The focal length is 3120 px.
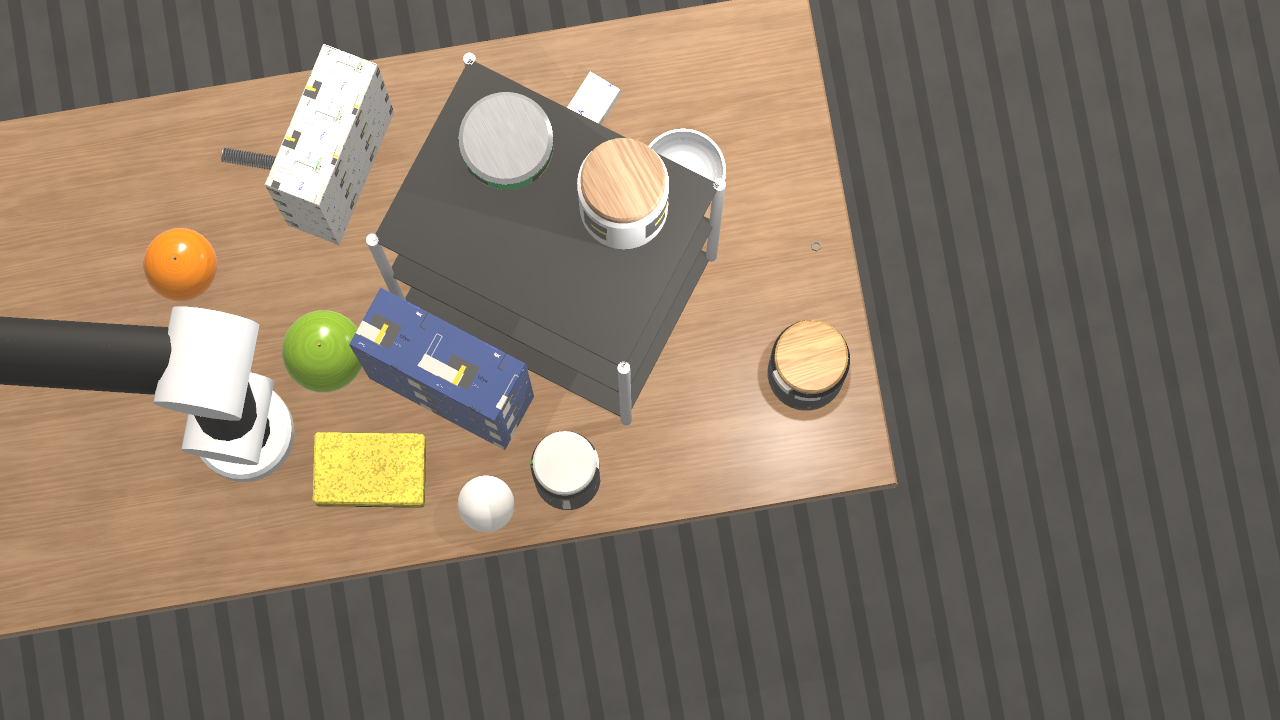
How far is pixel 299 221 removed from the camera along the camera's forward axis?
3.138m

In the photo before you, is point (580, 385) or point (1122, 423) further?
point (1122, 423)

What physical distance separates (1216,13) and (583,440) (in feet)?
4.156

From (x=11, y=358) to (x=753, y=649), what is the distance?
135.2cm

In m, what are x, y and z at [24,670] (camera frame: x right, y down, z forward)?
(-0.743, 0.375, 3.772)

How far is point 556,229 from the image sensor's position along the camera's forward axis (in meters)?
2.834

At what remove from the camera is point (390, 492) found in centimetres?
312.6

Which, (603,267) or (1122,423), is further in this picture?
(1122,423)

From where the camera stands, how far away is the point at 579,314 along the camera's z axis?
2822 mm

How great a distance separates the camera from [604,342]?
281.8cm

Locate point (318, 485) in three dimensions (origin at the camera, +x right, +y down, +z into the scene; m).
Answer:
(-0.322, 0.126, 3.127)

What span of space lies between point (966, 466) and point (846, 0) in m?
0.602

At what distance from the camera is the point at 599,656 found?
3.774 meters

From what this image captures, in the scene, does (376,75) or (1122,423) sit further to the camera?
(1122,423)

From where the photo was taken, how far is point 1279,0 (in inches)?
153.37

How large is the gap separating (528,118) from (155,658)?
122.1cm

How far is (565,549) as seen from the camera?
12.445 feet
